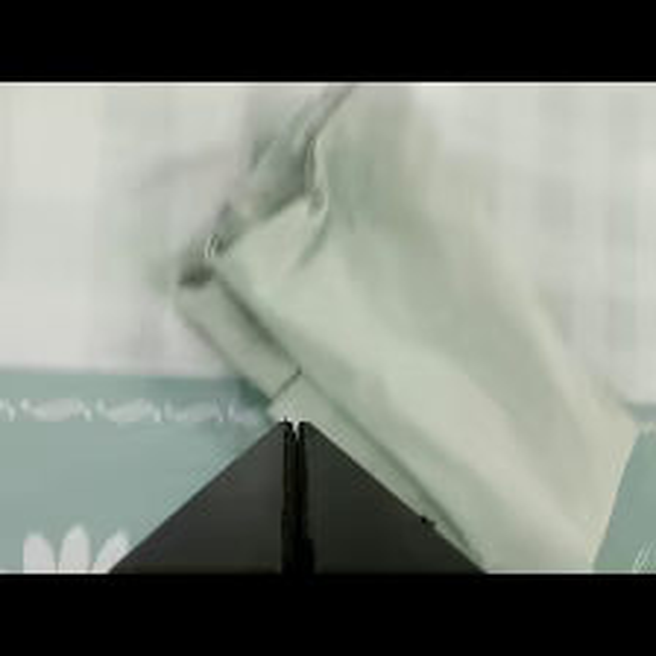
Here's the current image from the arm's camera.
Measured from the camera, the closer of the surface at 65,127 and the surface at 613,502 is the surface at 65,127.
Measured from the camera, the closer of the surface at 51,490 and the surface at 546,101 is the surface at 51,490.
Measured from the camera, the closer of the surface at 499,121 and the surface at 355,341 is the surface at 355,341.
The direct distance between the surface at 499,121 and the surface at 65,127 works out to 288mm.
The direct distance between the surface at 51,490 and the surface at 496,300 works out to 299mm.
